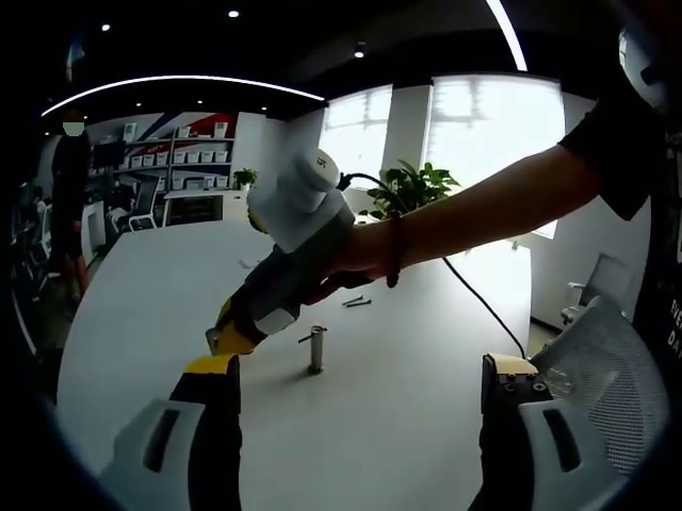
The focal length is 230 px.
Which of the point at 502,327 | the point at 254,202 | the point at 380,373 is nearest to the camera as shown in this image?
the point at 254,202

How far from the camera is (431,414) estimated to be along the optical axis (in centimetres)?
19.5

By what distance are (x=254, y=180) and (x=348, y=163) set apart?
1.691m

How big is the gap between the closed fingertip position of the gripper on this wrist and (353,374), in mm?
157

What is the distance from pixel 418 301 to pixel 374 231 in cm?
31.2

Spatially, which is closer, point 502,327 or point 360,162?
point 502,327

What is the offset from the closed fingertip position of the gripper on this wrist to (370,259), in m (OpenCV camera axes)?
(0.008, -0.059, 0.071)

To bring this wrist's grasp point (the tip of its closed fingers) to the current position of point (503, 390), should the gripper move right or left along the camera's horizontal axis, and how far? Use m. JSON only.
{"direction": "right", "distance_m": 0.055}

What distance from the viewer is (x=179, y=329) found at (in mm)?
246

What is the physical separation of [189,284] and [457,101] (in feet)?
10.451

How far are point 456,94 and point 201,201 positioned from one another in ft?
13.996

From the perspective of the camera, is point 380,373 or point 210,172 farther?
point 210,172

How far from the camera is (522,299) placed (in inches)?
20.42

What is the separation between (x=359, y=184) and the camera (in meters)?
3.620

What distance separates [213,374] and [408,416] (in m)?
0.203

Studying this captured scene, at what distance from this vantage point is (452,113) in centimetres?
224.5

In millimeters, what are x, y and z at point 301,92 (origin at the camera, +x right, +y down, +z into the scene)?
(-1048, -3181, 3315)

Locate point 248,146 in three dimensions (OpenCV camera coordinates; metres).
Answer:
(-2.616, -2.761, 4.540)

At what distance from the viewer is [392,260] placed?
190 millimetres

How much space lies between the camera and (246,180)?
301.0 cm

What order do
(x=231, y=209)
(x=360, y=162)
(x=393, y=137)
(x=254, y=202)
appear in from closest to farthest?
(x=254, y=202) → (x=231, y=209) → (x=393, y=137) → (x=360, y=162)

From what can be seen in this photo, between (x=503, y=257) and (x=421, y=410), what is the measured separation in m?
1.105

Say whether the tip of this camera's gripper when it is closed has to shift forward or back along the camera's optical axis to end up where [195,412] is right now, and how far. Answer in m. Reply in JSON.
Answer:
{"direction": "back", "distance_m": 0.066}

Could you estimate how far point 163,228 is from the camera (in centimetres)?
70.6

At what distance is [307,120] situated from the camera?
453.5 cm

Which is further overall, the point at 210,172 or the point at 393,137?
the point at 210,172

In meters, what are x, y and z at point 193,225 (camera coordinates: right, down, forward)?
(-0.720, -0.152, 0.799)
